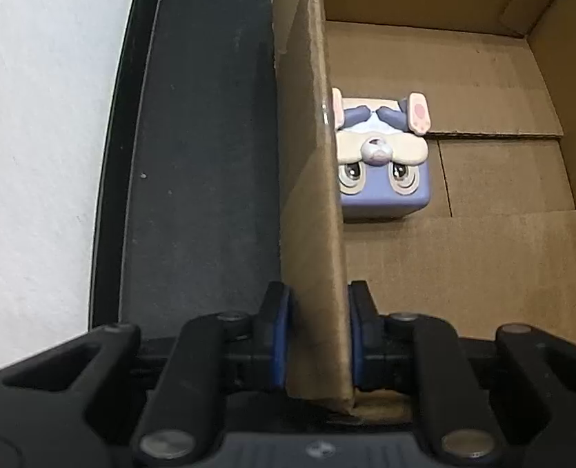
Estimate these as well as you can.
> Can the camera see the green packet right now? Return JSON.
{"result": false}
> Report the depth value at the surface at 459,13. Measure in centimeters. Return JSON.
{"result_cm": 24.0}
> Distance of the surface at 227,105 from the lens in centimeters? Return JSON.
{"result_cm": 23.6}
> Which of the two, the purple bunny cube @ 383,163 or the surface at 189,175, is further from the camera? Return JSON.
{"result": "surface at 189,175"}
